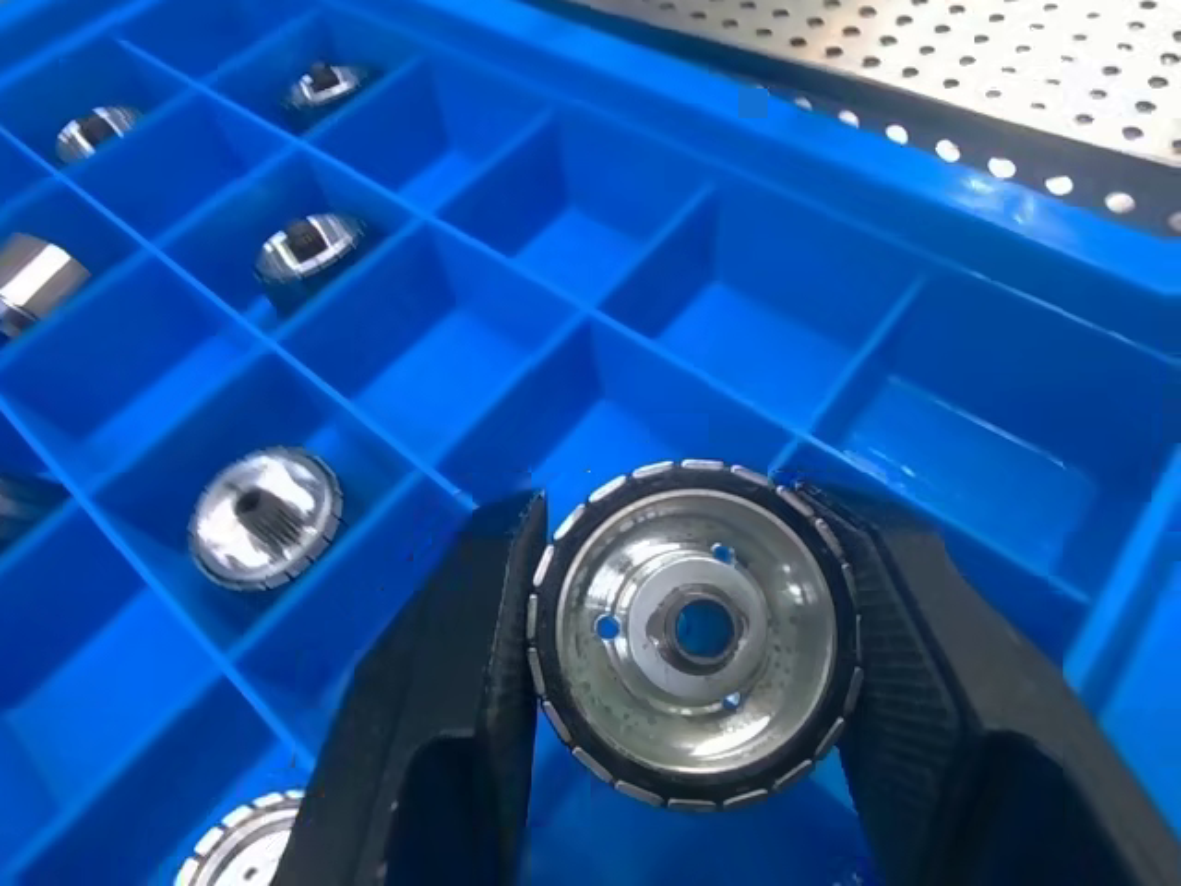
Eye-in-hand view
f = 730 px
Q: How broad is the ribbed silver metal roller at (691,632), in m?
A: 0.037
